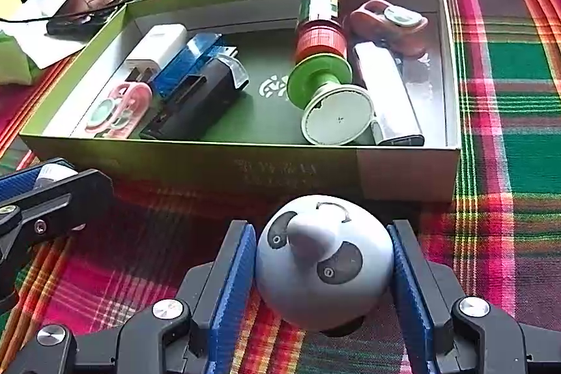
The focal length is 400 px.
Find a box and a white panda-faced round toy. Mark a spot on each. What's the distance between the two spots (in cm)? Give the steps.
Box: at (254, 12), depth ≈ 27.2 cm
White panda-faced round toy: at (323, 253), depth ≈ 10.2 cm
Offset in the image plane ≈ 12.4 cm
Depth offset = 27.2 - 10.2 = 17.0 cm
Distance = sqrt(offset in the image plane^2 + depth offset^2) = sqrt(12.4^2 + 17.0^2) = 21.0 cm
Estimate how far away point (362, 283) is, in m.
0.099
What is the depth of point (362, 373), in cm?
12.0
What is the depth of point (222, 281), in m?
0.088
